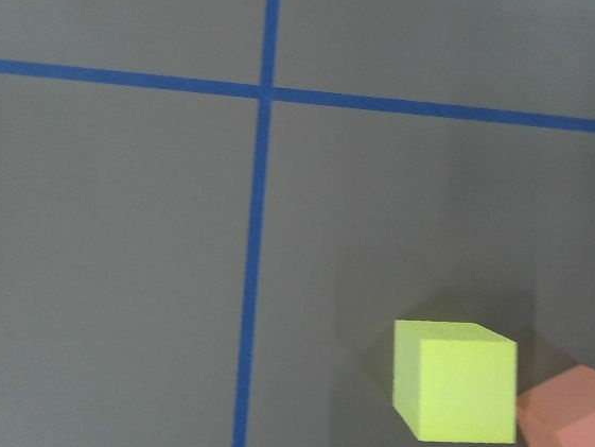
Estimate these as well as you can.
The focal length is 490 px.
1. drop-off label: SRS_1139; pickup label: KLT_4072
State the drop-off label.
SRS_1139
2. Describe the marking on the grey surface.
two crossing blue lines
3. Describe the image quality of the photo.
slightly grainy and soft
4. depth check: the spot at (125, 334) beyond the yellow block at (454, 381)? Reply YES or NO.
YES
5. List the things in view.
two blocks and a grey surface with lines
